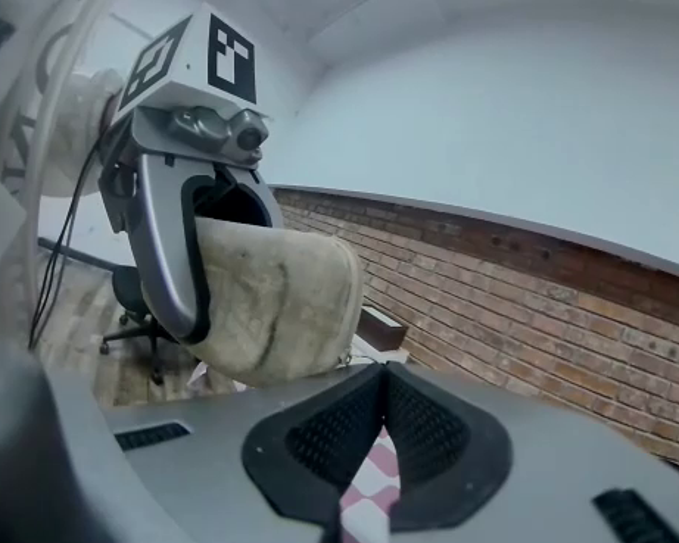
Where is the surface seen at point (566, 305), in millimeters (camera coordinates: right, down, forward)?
(711, 125, 482)

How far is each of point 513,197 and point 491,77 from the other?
751 millimetres

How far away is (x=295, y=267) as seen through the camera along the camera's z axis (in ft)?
0.290

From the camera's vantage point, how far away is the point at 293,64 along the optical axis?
211.3cm

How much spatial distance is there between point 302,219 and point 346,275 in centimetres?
176.1

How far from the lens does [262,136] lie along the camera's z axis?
14.8 cm

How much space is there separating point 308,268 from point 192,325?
6.4 centimetres

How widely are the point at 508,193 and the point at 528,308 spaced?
0.409m

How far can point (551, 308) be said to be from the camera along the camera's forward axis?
0.517 meters

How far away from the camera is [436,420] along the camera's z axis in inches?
2.53

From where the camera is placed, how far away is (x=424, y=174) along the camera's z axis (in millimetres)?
875

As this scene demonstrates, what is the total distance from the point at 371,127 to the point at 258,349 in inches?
60.04

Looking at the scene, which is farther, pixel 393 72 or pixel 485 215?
pixel 393 72

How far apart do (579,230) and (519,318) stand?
1.154ft

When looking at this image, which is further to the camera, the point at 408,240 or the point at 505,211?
the point at 408,240

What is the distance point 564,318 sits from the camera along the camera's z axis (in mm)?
479

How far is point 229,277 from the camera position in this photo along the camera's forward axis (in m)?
0.102

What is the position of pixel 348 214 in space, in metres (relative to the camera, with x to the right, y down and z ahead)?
(0.049, -0.360, 1.380)

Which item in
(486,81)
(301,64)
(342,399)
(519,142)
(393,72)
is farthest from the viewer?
(301,64)

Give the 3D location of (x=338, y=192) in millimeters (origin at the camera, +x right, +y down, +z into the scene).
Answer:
(-20, -492, 1349)

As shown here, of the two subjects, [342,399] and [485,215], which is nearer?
[342,399]

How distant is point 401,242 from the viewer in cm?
102.9

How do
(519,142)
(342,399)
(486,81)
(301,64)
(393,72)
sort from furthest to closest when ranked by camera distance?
1. (301,64)
2. (393,72)
3. (486,81)
4. (519,142)
5. (342,399)
